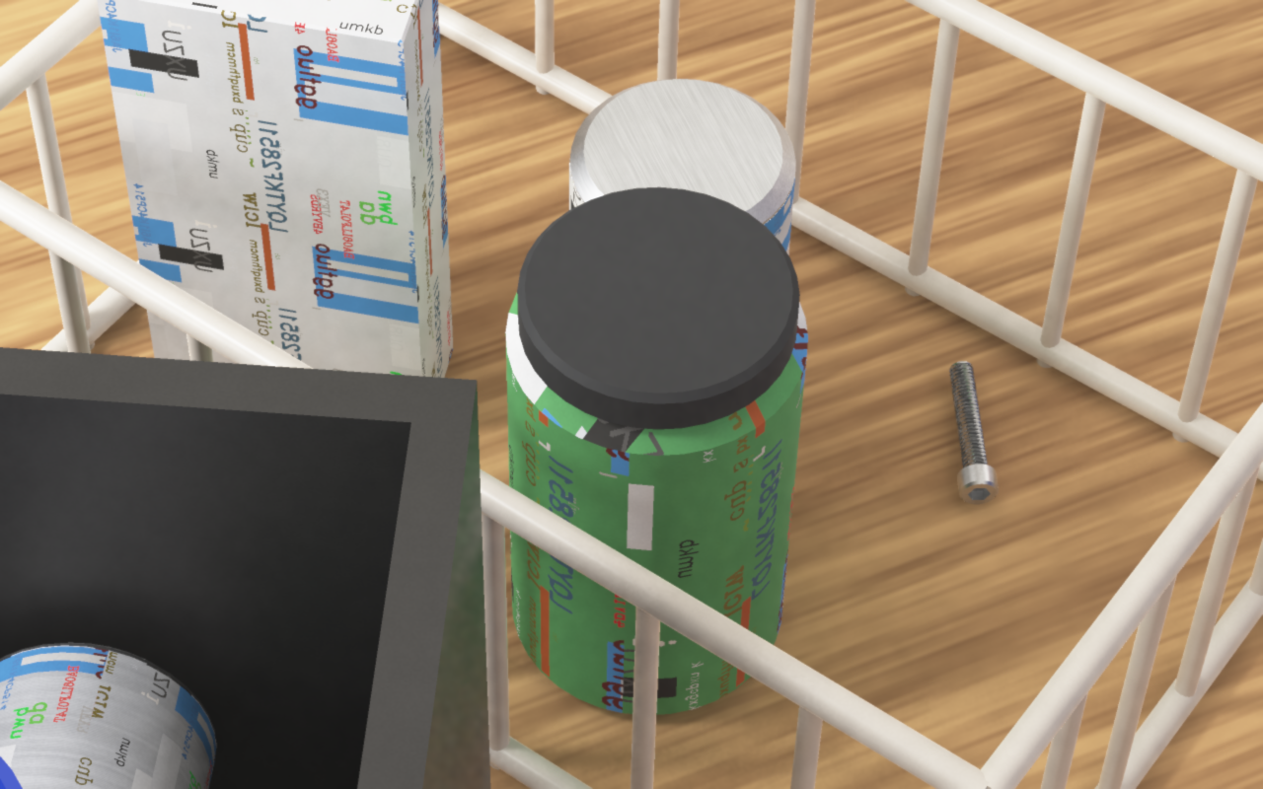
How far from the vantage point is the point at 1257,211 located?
1.083 metres

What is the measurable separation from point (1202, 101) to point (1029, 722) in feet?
1.252

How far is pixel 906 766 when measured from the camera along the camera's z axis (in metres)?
0.791

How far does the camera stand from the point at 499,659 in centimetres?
89.6

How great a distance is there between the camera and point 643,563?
34.89 inches

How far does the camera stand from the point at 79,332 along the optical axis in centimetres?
92.4

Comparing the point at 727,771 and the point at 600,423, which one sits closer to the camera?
the point at 600,423

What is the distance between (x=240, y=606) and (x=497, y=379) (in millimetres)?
238

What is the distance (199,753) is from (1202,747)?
0.311m

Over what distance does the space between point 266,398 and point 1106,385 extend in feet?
1.196

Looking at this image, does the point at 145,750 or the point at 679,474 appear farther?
the point at 679,474

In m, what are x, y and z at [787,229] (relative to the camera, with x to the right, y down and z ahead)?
(0.046, -0.049, 0.941)

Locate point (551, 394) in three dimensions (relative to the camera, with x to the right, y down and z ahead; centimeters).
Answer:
(-2.1, 0.0, 85.4)

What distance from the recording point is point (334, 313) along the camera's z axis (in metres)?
0.976

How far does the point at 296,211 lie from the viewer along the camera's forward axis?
0.942 meters

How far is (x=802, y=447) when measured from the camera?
1017 millimetres

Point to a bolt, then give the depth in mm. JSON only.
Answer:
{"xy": [971, 438], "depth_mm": 1009}

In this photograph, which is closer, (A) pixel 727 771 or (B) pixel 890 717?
(B) pixel 890 717
